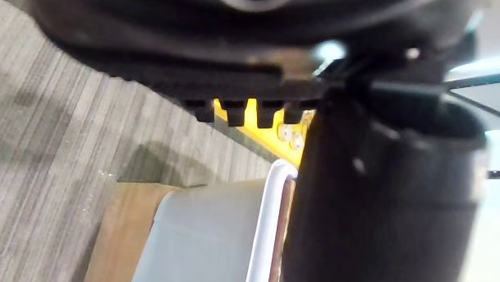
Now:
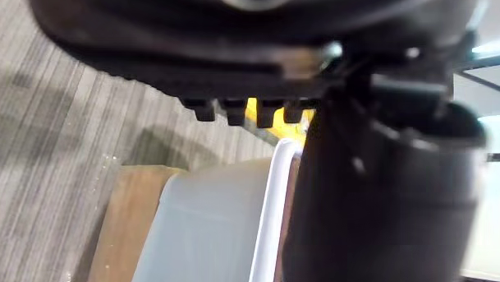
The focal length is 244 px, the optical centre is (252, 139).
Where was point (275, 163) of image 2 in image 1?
[269, 184]
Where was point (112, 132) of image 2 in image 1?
[108, 149]
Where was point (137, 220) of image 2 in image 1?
[131, 238]
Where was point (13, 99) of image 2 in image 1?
[13, 117]
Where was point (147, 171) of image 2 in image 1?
[142, 188]
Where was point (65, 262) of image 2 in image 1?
[57, 281]
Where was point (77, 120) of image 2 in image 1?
[75, 138]
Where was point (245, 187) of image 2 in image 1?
[240, 209]
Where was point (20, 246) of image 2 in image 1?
[13, 264]
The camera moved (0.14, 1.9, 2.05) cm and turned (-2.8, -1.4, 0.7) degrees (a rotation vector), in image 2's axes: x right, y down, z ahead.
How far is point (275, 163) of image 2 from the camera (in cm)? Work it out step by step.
Match in image 1: (269, 184)
Lens distortion: small
Corrected for the turn = (269, 184) rotated by (2.8, 1.4, -0.7) degrees = (275, 172)
Shift in y = 172 − 163 = 9 px, too small to triangulate
Depth ≈ 39.2 cm
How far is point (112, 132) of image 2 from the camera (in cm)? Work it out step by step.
Match in image 1: (108, 149)
Lens distortion: small
Corrected for the turn = (108, 149) rotated by (2.8, 1.4, -0.7) degrees = (116, 139)
Shift in y = 139 − 132 = 7 px, too small to triangulate
Depth ≈ 69.5 cm
